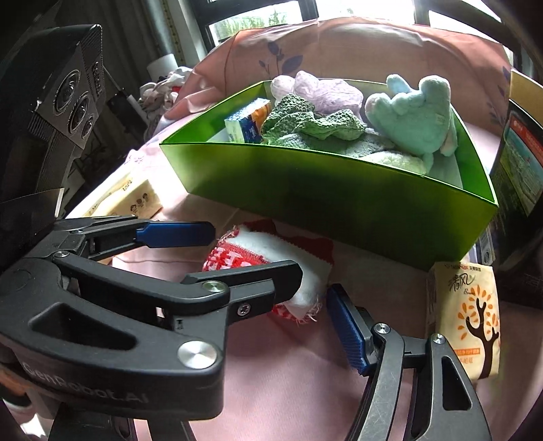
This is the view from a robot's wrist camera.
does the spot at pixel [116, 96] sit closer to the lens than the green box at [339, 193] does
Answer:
No
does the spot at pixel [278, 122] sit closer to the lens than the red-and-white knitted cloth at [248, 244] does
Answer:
No
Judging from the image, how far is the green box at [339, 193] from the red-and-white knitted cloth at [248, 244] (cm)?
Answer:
The distance of the green box at [339, 193] from the red-and-white knitted cloth at [248, 244] is about 6 centimetres.
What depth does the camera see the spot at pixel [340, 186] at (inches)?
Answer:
The spot at pixel [340, 186] lies at roughly 4 inches from the camera.
